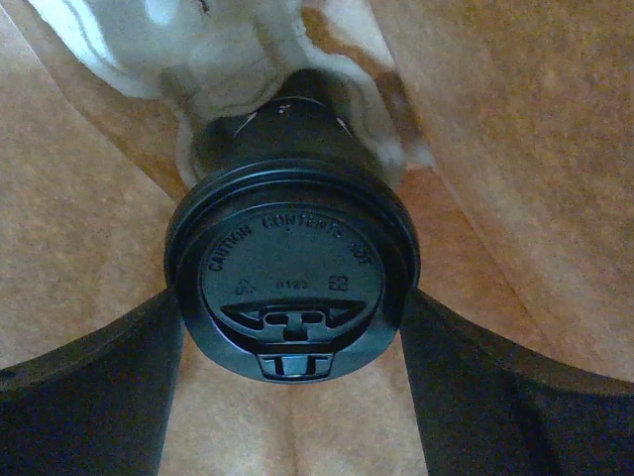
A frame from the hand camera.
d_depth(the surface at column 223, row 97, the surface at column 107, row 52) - 3 cm
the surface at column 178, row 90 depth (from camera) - 22 cm
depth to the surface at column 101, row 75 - 21 cm
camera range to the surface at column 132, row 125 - 22 cm
